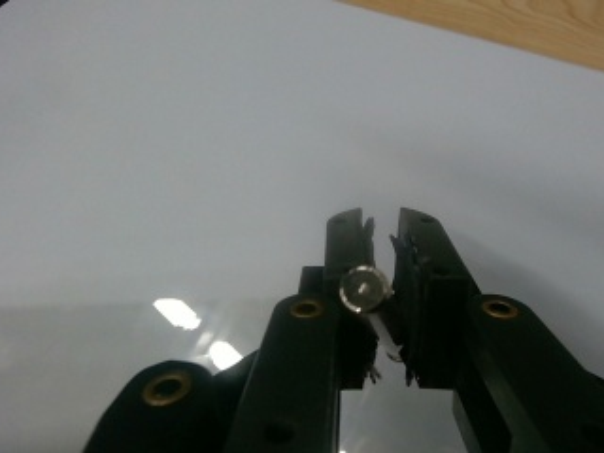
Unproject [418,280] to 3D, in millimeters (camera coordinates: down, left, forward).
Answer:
(10, -23, 78)

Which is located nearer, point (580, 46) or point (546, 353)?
point (546, 353)

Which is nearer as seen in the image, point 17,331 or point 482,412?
point 482,412

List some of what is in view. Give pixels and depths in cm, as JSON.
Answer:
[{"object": "sheet", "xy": [82, 376], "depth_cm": 17.6}]

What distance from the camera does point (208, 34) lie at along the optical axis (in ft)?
0.908

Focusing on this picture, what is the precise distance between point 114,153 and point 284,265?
0.135 m

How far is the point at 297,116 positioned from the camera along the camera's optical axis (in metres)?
0.213

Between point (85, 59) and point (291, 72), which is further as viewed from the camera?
point (85, 59)

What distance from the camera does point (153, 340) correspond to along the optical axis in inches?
6.83

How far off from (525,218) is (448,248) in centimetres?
8.6

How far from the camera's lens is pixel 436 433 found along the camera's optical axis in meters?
0.124

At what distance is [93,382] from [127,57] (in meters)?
0.219

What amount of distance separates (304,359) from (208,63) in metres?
0.240

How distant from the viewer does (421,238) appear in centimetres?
8.7

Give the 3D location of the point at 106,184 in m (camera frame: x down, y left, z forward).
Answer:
(-0.023, 0.105, 0.232)

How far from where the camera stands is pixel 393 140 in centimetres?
18.6

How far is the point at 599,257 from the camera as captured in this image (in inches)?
5.23

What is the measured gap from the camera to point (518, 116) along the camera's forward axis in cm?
17.1
